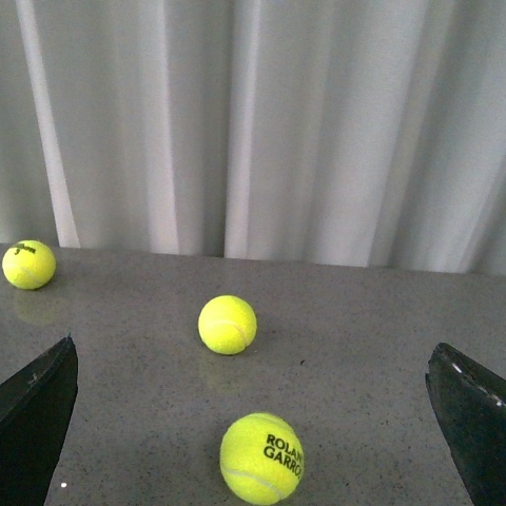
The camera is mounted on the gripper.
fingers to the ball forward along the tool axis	12.2cm
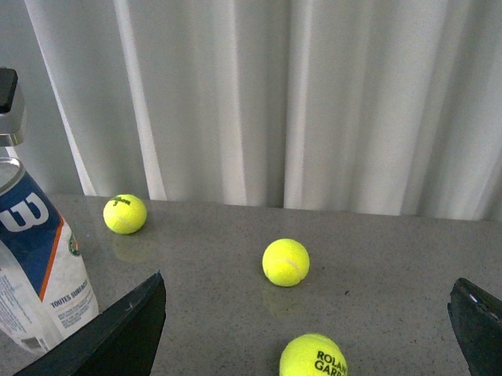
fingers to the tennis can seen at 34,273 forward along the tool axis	12.8cm
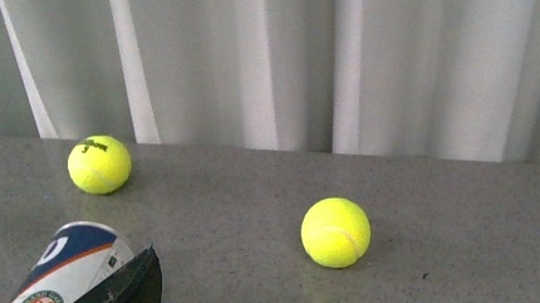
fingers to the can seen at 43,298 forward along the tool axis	17.1cm
